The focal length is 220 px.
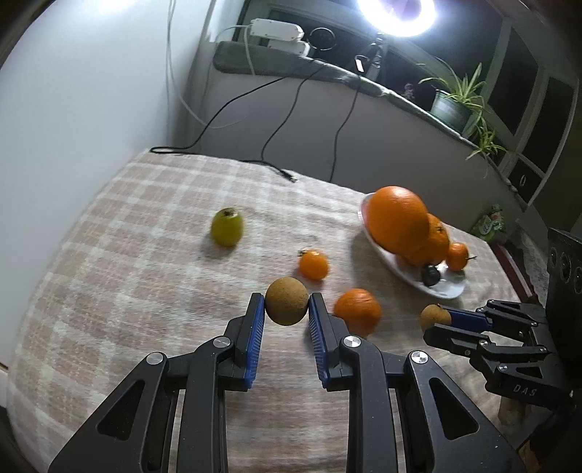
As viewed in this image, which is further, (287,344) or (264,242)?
(264,242)

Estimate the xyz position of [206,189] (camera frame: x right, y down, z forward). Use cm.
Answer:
(-9.7, -6.3, 25.2)

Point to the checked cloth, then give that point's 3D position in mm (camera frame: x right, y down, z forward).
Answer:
(145, 254), at (-124, 11, 167)

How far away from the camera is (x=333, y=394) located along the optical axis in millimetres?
130

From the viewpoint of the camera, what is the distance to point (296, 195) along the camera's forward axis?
29.4 centimetres

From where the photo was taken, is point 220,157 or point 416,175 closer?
point 220,157

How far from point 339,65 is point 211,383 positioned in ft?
2.259

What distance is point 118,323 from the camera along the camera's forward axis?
119 mm

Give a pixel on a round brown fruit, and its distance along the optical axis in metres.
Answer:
[286,301], 0.116 metres

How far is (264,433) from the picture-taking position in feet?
0.331

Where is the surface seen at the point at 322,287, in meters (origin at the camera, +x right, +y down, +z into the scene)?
(0.033, 0.042, 0.202)

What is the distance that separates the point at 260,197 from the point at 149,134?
0.877 ft

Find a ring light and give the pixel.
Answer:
(396, 14)

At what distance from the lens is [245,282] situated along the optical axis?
0.599ft

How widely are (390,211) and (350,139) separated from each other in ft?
1.451

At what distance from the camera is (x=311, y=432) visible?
107 mm

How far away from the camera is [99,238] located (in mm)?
159

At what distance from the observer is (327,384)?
6.8cm

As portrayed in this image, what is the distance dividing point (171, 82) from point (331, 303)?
1.573ft

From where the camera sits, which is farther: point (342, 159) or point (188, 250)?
point (342, 159)
